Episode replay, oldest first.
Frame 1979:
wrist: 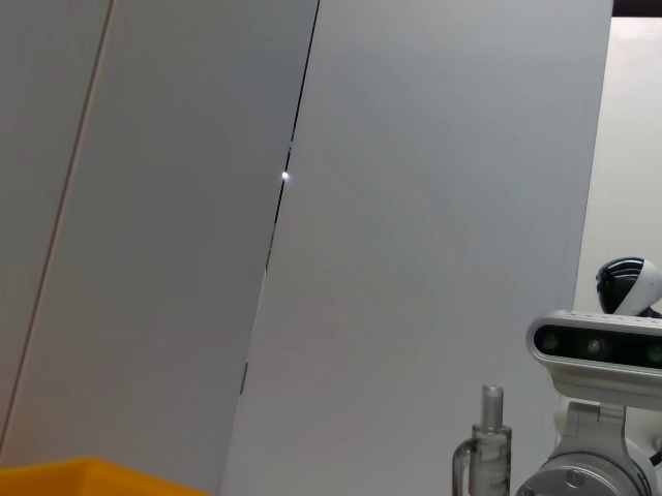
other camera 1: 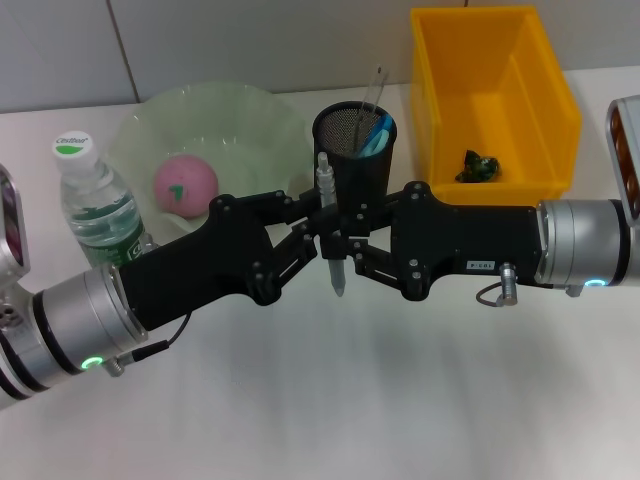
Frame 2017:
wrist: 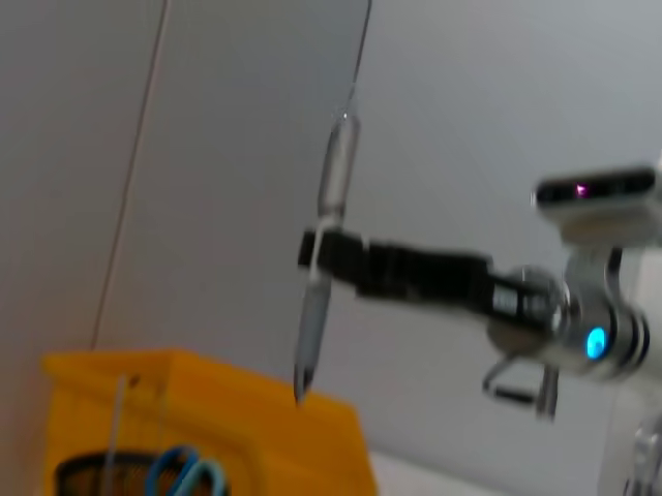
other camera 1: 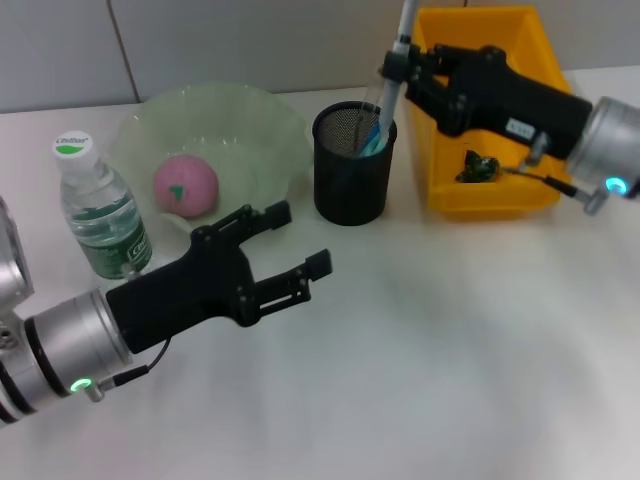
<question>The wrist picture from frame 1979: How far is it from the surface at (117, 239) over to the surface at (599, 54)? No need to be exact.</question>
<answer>0.62 m.</answer>
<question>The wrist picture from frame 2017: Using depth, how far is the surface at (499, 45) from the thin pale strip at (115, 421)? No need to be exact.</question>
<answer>0.65 m.</answer>
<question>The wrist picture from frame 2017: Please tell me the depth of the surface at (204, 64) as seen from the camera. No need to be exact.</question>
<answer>0.58 m.</answer>
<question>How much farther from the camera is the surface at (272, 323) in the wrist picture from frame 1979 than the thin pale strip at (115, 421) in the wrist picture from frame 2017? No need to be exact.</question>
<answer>0.44 m.</answer>
